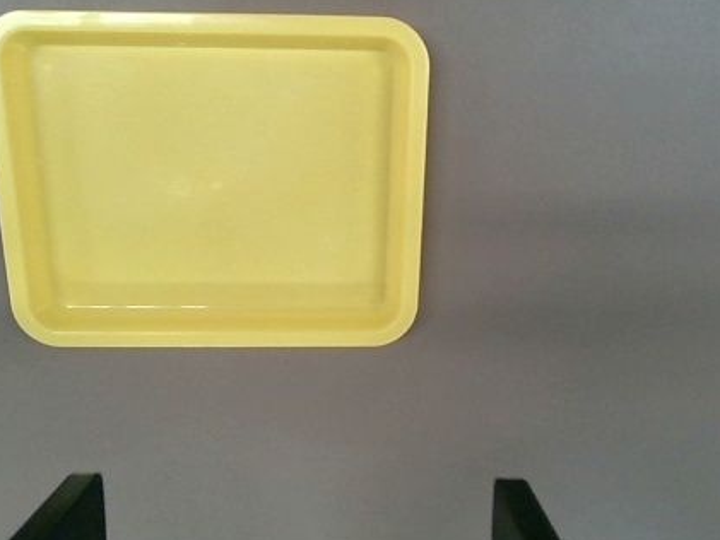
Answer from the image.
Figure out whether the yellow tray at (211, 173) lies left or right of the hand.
left
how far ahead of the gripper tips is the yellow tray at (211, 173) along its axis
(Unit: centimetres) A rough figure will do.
around 39cm
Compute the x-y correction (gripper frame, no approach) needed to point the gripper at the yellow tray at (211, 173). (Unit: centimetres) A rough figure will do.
10cm to the left, 8cm up
